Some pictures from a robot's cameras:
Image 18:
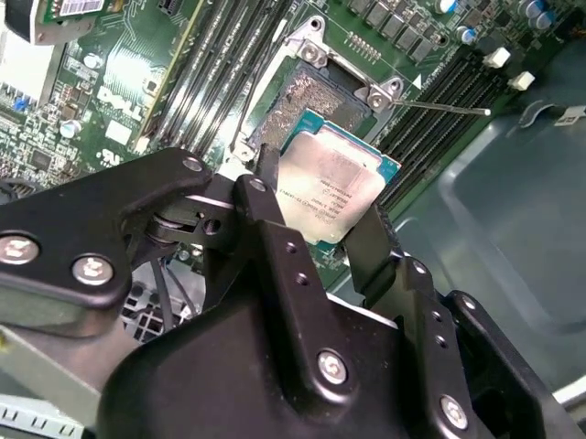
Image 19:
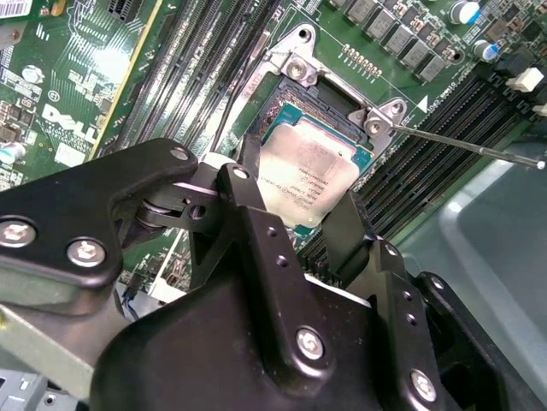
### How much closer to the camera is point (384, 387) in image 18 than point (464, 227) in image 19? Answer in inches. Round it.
4

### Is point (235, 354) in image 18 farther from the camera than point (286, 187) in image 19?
No.

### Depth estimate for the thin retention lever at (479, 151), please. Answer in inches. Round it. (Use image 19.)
5

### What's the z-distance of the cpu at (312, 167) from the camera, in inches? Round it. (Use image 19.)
6

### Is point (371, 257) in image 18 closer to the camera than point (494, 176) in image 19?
Yes.

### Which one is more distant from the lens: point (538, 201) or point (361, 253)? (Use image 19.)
point (538, 201)

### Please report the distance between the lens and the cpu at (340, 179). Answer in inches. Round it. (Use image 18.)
6

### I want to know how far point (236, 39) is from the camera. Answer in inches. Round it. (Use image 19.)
6

